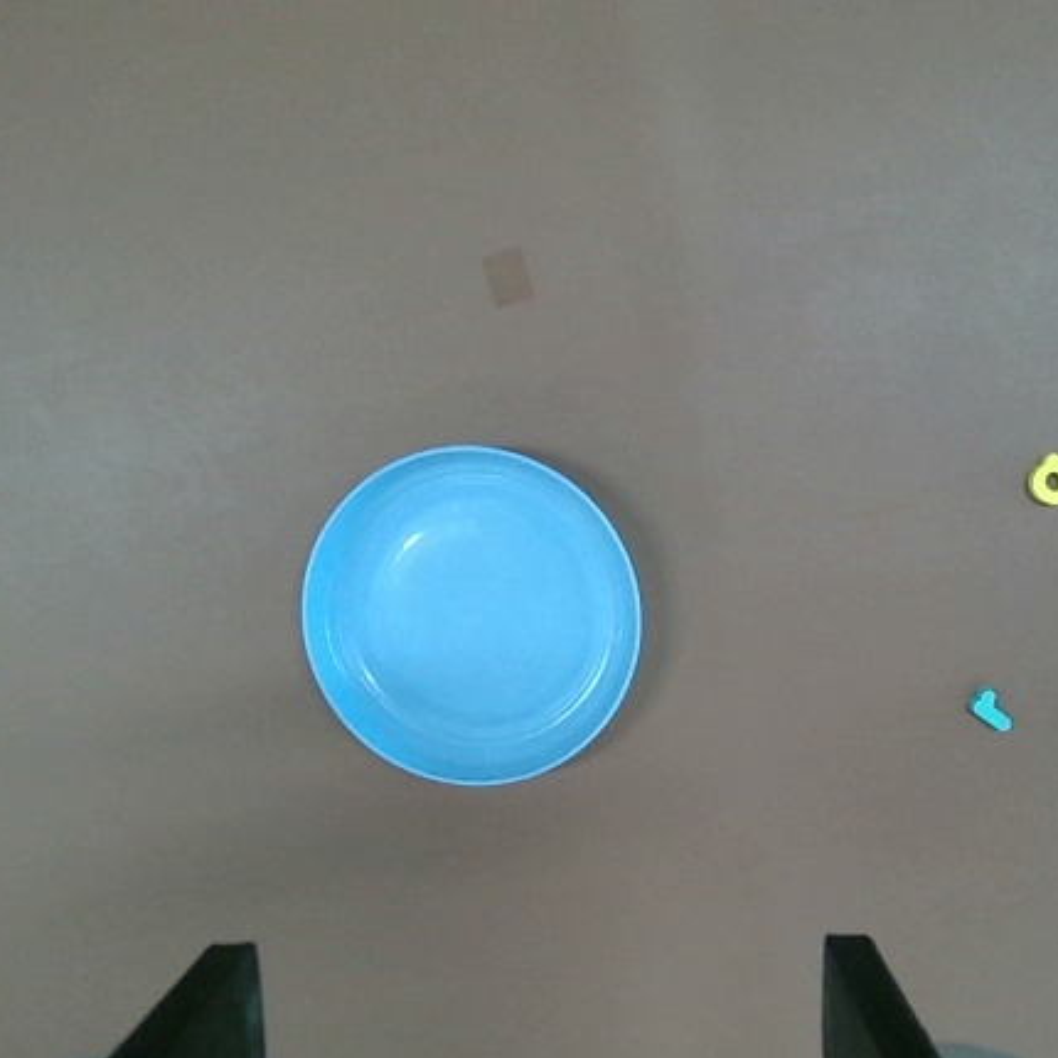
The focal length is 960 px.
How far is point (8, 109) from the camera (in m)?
0.546
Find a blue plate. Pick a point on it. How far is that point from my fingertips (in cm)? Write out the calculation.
Where the fingertips would meet: at (548, 961), depth ≈ 16.4 cm
Blue plate: at (471, 616), depth ≈ 56.8 cm
Forward = object depth − fingertip depth = 56.8 − 16.4 = 40.4 cm
Right of the fingertips ≈ -7.1 cm
Down from the fingertips ≈ -5.3 cm
Distance = √(forward² + right² + down²) = √(40.4² + (-7.1)² + (-5.3)²) = 41.4 cm
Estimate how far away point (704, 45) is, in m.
0.515
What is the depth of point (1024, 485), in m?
0.540
